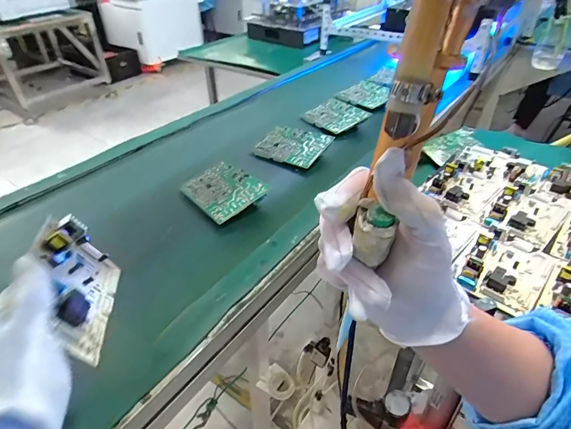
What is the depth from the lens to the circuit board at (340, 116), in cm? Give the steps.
Edge pixels: (301, 118), (371, 114)
Real size across the line of sight ≈ 15.7 cm
Size in pixels = √((371 - 301)² + (118 - 114)²) = 70 px
Focal length ≈ 380 px
Distance = focal length × real size / size in pixels = 380 × 15.7 / 70 = 85.2 cm
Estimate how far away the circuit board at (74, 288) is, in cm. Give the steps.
Edge pixels: (48, 216), (96, 366)
Real size across the line of sight ≈ 15.8 cm
Size in pixels = √((96 - 48)² + (366 - 216)²) = 157 px
Distance = focal length × real size / size in pixels = 380 × 15.8 / 157 = 38.2 cm
